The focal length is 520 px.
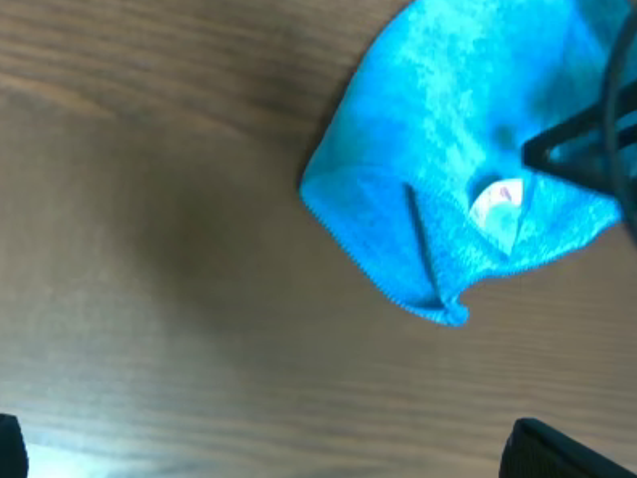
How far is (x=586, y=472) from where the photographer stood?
7.6cm

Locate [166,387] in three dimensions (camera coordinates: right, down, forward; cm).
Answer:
(-8.0, 7.8, 26.4)

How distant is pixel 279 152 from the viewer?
1.007ft

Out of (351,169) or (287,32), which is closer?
(351,169)

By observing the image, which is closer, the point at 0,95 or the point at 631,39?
the point at 0,95

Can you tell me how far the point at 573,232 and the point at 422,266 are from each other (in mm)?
108

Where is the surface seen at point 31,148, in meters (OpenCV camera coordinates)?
(-0.153, -0.048, 0.264)

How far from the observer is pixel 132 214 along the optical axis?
10.81 inches

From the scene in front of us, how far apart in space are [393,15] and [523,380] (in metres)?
0.243

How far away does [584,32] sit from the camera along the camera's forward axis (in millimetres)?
377

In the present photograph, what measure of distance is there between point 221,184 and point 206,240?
33 millimetres

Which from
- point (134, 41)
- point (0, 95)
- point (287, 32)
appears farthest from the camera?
point (287, 32)

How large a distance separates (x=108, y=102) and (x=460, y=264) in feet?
0.705

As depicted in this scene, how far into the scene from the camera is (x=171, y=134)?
28.9 cm

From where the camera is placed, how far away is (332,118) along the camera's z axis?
0.321 meters

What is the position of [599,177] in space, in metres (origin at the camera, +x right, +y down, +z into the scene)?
(0.131, -0.029, 0.264)

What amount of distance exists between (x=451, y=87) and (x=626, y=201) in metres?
0.124

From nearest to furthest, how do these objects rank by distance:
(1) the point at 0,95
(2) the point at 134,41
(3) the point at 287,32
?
(1) the point at 0,95 < (2) the point at 134,41 < (3) the point at 287,32

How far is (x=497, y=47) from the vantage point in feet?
1.156

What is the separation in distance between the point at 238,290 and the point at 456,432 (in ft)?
0.497

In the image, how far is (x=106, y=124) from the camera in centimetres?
27.9

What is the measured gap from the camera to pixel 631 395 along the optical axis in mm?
352

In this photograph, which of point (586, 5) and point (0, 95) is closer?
point (0, 95)
